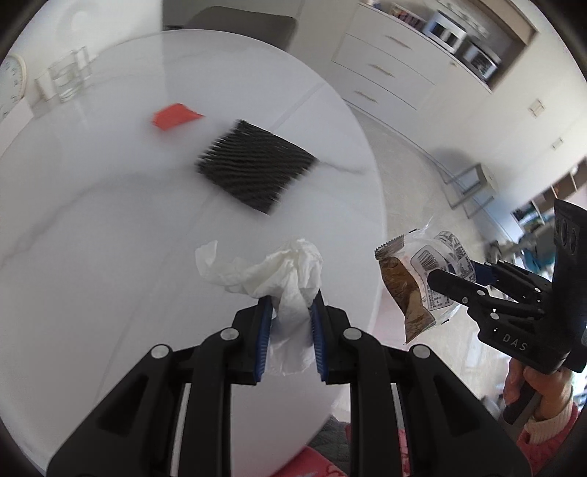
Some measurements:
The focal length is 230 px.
**Question:** Answer this for the image: the red folded paper at column 174, row 116 closer to the camera than the crumpled white tissue at column 278, row 268?
**Answer:** no

**Question:** What's the camera depth reading for the black ridged mat at column 256, row 171 in centimeters? Number only.
**Answer:** 25.7

**Question:** Find the depth of the point at column 306, row 328. [centimeters] Number only.
**Answer:** 10.8

**Question:** In the actual world, the black ridged mat at column 256, row 171 is how far from the point at column 216, row 55 in centimeters? Number only.
**Answer:** 42.0

**Question:** What's the camera depth reading for the point at column 373, row 81 in centimeters? Number only.
**Answer:** 139.6

**Question:** Please compute the straight-line distance between the crumpled white tissue at column 278, row 268 and the red folded paper at column 174, row 116. [centimeters] Number only.
**Answer:** 29.5

